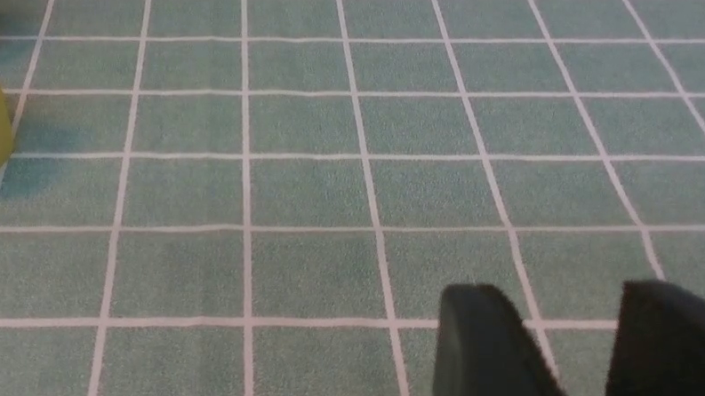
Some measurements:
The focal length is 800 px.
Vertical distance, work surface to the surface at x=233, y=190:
0.0cm
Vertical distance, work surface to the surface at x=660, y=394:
13.5cm
